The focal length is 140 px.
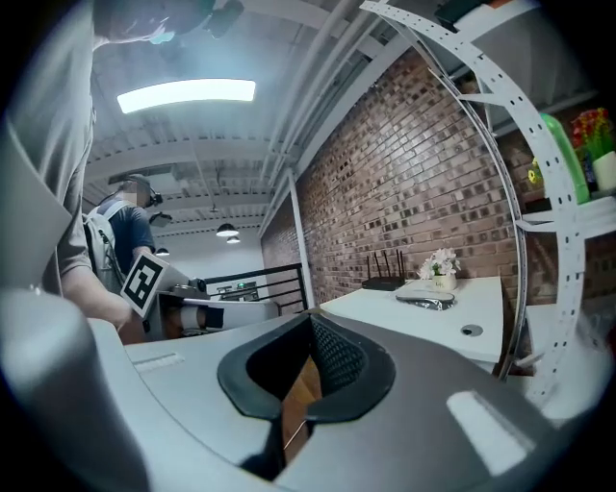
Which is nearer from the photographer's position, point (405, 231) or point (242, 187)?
point (405, 231)

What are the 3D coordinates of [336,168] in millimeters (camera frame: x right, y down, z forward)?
(290, -810, 1471)

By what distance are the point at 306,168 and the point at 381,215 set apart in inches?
58.73

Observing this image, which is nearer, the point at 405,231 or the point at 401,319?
the point at 401,319

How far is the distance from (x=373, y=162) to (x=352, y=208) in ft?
1.483

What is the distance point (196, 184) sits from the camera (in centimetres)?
235.4

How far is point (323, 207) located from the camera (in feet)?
5.848

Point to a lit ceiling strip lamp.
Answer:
[186,93]

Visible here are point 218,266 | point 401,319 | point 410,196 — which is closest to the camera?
point 401,319

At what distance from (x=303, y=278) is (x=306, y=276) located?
10.0cm

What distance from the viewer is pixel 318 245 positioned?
79.29 inches

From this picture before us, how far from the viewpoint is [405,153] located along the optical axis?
2.586ft

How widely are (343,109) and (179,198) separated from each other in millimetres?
4050

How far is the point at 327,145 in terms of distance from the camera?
1.542m

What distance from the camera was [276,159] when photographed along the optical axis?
2.182 meters

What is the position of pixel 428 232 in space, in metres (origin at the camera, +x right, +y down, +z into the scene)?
(0.734, -0.064, 0.746)

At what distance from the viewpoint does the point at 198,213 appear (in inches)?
148.87

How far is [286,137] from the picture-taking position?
1.642m
